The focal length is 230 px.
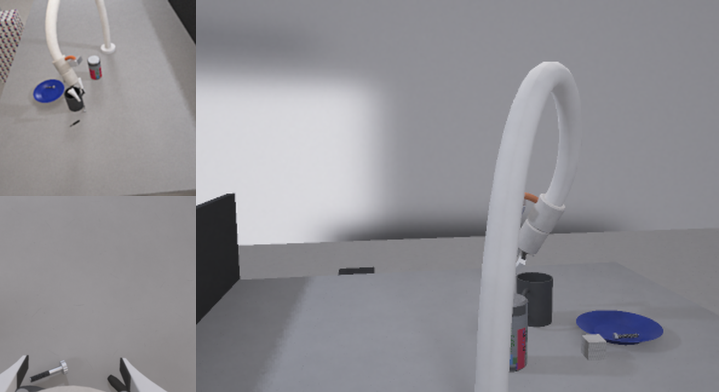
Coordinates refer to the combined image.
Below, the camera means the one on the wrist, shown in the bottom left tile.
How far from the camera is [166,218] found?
0.38m

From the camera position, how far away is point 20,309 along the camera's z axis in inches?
9.72

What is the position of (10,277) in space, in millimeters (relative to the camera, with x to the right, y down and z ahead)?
(-100, -18, 254)

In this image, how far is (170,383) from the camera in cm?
28.6

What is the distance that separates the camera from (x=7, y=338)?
0.762 ft

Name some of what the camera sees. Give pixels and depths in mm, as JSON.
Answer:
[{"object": "bolt", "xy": [51, 371], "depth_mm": 229}, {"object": "plug", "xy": [117, 384], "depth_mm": 250}]

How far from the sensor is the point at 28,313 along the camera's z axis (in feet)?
0.82

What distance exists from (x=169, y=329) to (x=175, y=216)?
0.20 m

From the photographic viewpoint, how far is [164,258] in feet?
1.15

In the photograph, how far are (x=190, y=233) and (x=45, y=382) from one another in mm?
323

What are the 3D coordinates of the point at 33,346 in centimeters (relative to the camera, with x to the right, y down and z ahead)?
(-6.9, 5.6, 24.0)

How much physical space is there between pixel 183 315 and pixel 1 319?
0.24 metres

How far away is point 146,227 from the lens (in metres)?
0.36

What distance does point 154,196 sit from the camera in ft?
1.28
